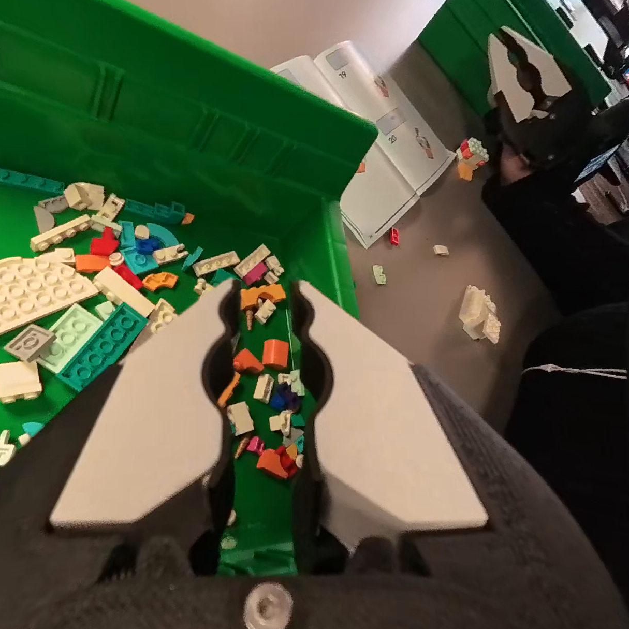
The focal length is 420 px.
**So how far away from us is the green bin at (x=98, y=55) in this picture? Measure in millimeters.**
160 mm or so.

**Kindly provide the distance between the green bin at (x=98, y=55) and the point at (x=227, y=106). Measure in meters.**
Somewhere around 0.056 m.

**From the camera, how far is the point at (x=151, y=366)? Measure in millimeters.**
Roughly 91 mm from the viewpoint.

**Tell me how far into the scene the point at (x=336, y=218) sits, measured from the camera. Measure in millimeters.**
Somewhere near 264 mm.

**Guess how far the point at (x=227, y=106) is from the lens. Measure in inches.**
Close to 7.6 in.

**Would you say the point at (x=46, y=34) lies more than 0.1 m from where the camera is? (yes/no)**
Yes.

